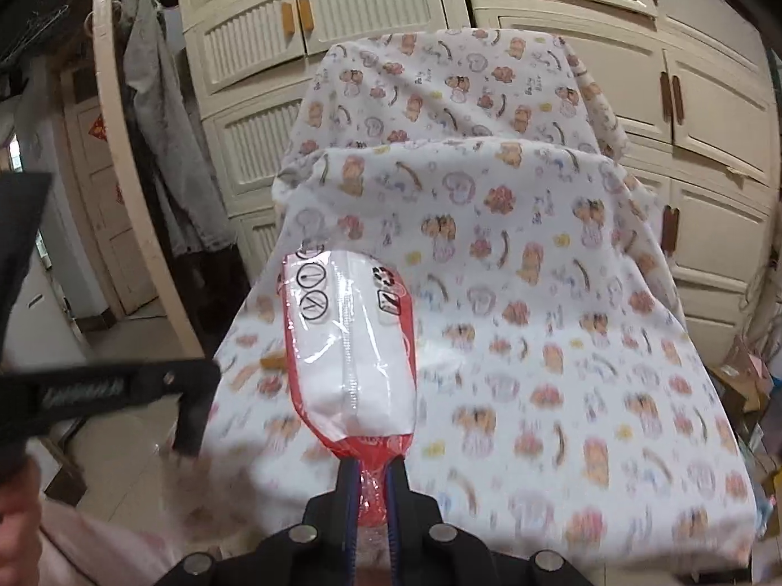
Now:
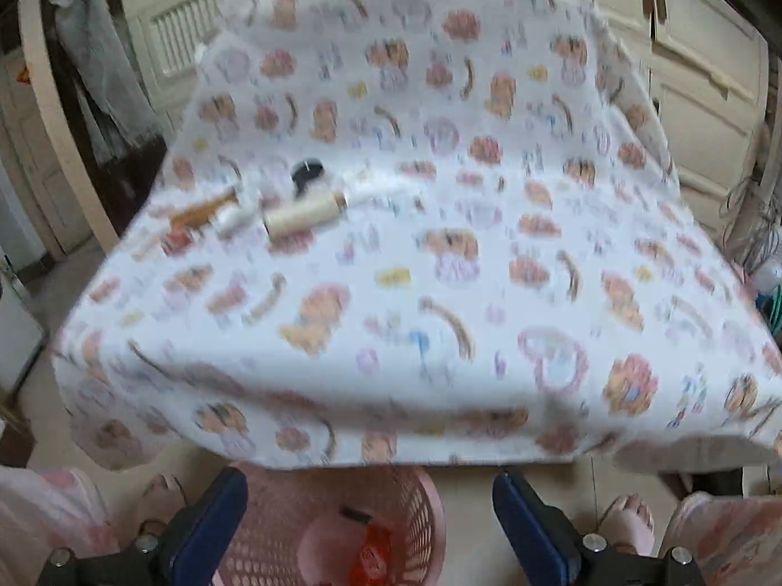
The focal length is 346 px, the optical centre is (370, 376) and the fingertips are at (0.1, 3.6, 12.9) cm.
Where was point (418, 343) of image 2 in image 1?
[445, 502]
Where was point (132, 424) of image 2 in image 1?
[217, 513]
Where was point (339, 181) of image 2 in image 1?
[400, 350]
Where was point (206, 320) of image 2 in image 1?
[302, 465]
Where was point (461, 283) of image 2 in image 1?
[479, 457]
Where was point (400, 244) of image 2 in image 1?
[441, 419]
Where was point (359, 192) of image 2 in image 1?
[414, 360]
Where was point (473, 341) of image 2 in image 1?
[479, 503]
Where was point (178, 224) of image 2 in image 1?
[267, 366]
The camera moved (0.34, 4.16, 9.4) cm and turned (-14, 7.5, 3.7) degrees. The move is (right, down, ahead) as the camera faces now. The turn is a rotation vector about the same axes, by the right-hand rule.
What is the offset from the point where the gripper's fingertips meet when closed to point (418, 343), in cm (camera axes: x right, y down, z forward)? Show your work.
Same point in image 1: (445, 502)
Lens distortion: too large to triangulate
Estimated depth: about 14.6 cm
Right of the camera = (x - centre x) * depth / focal length = (418 - 370) * 14.6 / 346 = 2.0 cm
Down from the camera = (y - centre y) * depth / focal length = (343 - 376) * 14.6 / 346 = -1.4 cm
From the fingertips = (right, down, depth) - fingertips = (2.0, -1.4, 14.6) - (0.1, 3.6, 12.9) = (1.9, -5.0, 1.7) cm
Between the fingers? no
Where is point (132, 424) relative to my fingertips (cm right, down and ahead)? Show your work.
Same point in image 1: (217, 513)
Lens distortion: too large to triangulate
Estimated depth: about 26.7 cm
Right of the camera: about -22.3 cm
Down from the camera: about 4.5 cm
From the fingertips = (right, down, depth) - fingertips = (-22.3, 4.5, 26.7) - (0.1, 3.6, 12.9) = (-22.4, 0.9, 13.8) cm
Between the fingers? no
